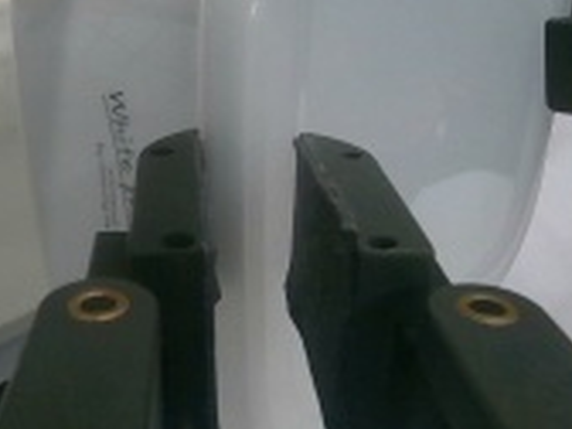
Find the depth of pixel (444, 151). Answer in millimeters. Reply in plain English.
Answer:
The z-distance from the camera to pixel (444, 151) is 182 mm.
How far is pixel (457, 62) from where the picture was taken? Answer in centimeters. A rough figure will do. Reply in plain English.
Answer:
Relative to the camera, pixel (457, 62) sits at a depth of 17 cm.
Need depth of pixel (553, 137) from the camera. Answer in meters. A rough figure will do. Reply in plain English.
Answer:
In this image, the depth of pixel (553, 137) is roughly 0.39 m.
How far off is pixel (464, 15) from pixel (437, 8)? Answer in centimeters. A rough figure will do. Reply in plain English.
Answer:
Between pixel (437, 8) and pixel (464, 15), the distance is 1 cm.
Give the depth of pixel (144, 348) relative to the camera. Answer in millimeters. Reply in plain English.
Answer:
The estimated depth of pixel (144, 348) from the camera is 68 mm.
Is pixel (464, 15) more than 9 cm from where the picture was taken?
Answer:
yes
